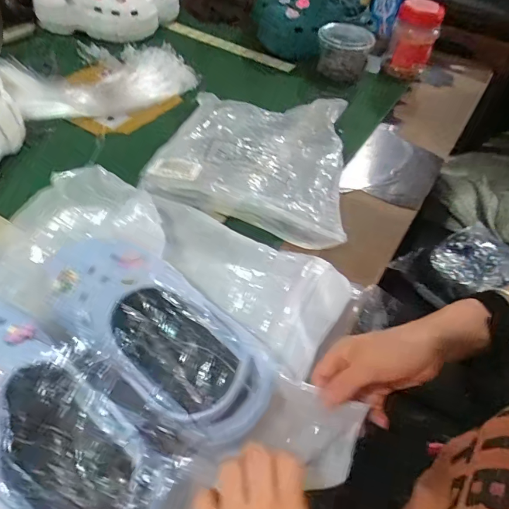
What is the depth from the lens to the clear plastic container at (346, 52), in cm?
84.6
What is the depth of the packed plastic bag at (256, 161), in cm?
58.4
